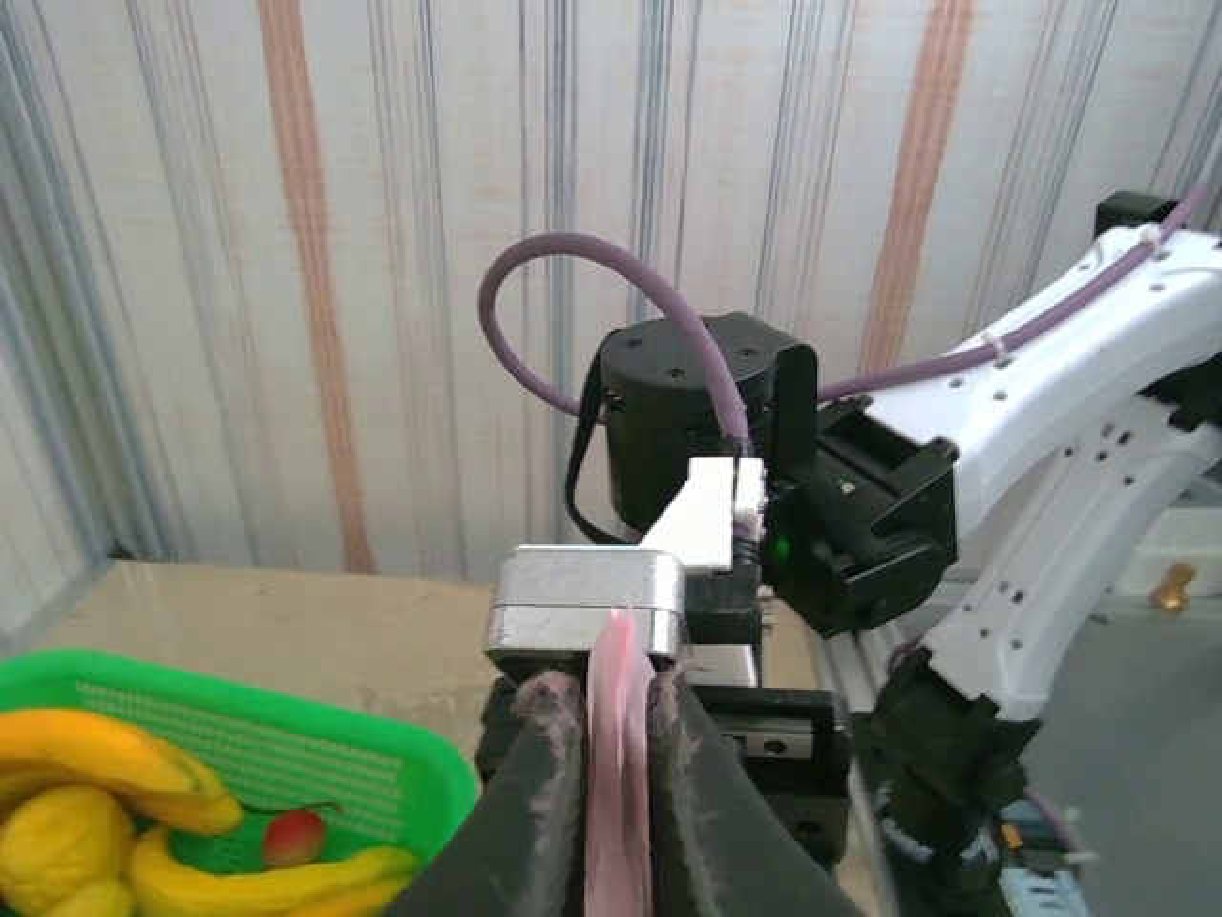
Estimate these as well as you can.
In normalised coordinates running from -1 at the right edge to +1 at the left edge, is the green basket at <287, 753>'s horizontal coordinate positive or negative? Positive.
Suppose you stand behind the camera facing the same way. Which shoulder, left or right, is the green basket at <287, 753> closer to? Left.
